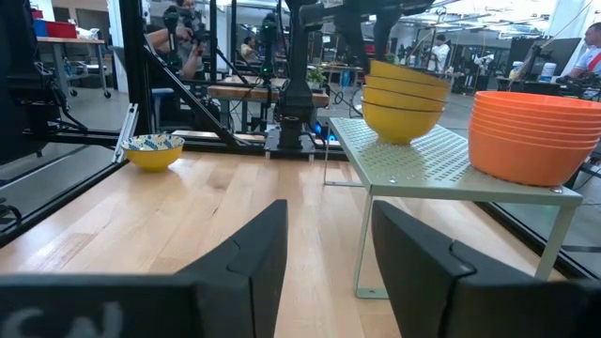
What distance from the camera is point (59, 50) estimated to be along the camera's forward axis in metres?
2.99

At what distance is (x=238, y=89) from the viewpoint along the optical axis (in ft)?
3.57

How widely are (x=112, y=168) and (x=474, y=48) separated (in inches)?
172.79

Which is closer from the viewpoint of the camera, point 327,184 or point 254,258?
point 254,258

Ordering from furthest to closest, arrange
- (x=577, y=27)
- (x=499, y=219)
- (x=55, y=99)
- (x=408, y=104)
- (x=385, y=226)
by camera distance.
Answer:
(x=577, y=27) > (x=55, y=99) > (x=499, y=219) > (x=408, y=104) > (x=385, y=226)

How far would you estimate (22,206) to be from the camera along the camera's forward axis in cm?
47.5

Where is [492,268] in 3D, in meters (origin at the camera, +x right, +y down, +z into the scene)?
(0.039, 0.020, 0.061)

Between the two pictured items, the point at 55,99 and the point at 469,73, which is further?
the point at 469,73

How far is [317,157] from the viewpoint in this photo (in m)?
0.78

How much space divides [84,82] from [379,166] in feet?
13.71

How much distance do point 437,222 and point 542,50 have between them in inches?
145.02

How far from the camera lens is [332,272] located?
0.38 meters

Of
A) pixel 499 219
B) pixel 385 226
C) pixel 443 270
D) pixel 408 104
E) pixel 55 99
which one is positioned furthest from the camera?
pixel 55 99

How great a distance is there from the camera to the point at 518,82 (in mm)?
3204

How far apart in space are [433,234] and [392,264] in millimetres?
16

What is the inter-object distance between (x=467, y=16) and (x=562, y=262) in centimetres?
420.2

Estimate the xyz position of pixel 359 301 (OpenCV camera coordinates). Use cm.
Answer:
(6.7, 14.8, 33.6)

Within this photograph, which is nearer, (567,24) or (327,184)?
(327,184)

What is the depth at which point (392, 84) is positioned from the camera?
1.331 ft

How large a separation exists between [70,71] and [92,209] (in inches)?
147.73

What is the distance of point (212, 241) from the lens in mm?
418

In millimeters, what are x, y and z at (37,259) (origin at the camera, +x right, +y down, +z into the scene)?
(-312, 108, 356)

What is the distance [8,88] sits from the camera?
685 mm
